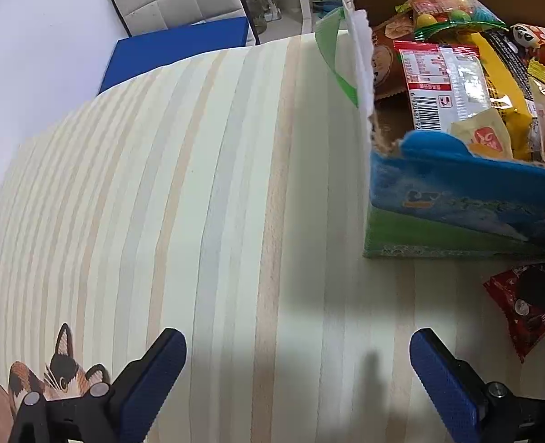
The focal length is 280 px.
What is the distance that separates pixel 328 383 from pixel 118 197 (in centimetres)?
21.8

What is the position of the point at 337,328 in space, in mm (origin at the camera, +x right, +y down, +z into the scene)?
(34, 56, 136)

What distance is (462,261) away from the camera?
5.21 inches

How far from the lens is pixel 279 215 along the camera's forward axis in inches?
6.72

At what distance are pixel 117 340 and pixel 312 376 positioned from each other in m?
0.144

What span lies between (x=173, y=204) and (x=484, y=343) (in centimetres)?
22.3

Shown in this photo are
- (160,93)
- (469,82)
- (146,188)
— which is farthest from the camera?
(160,93)

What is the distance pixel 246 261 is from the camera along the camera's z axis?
165 mm

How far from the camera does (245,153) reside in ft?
0.643

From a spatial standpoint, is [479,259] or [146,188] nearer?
[479,259]

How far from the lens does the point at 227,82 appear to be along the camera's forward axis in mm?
236

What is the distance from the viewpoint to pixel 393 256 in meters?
0.140

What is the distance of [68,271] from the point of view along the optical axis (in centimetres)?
21.0

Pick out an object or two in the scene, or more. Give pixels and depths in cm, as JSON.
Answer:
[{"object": "cream tabletop", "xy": [212, 195], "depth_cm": 18.9}, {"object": "blue mat", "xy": [176, 49], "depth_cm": 63.2}]

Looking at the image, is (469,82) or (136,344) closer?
(469,82)

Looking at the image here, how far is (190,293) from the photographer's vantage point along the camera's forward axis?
16.7 cm

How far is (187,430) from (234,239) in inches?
5.11

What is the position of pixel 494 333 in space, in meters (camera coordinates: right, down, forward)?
(0.126, 0.061, 0.111)
